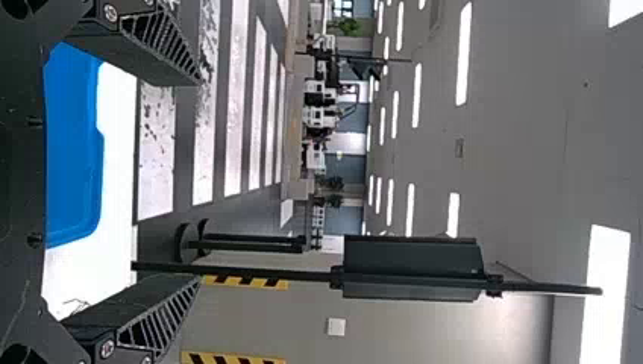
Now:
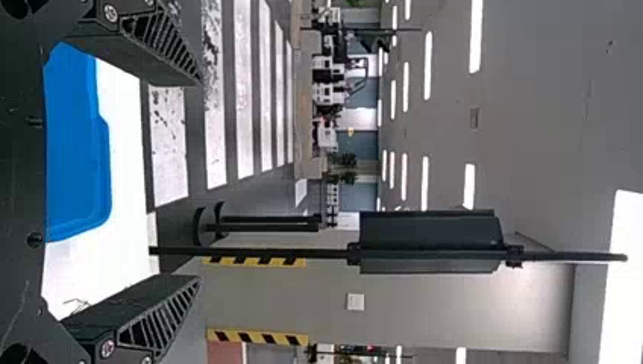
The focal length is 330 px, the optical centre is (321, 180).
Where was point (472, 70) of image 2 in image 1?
[458, 102]
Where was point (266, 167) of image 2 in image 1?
[253, 186]
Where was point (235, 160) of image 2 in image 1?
[223, 177]
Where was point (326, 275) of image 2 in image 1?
[308, 298]
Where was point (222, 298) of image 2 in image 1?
[199, 318]
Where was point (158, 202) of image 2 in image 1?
[142, 216]
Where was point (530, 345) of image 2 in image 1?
out of view
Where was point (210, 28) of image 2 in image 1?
[206, 46]
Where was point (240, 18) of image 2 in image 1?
[237, 40]
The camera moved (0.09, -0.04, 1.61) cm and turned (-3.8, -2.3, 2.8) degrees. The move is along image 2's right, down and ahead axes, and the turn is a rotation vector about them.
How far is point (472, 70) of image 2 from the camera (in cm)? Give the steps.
Match in image 1: (458, 102)
Lens distortion: small
Without the rotation = (458, 102) rotated by (3.8, 2.3, -2.8) degrees = (472, 70)
Disparity in x = 472 - 472 = 0 px, too small to triangulate
Depth ≈ 415.5 cm
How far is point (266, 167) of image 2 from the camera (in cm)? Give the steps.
Match in image 1: (253, 186)
Lens distortion: small
Without the rotation = (253, 186) rotated by (3.8, 2.3, -2.8) degrees = (267, 167)
Disparity in x = 267 - 266 = 1 px, too small to triangulate
Depth ≈ 440.1 cm
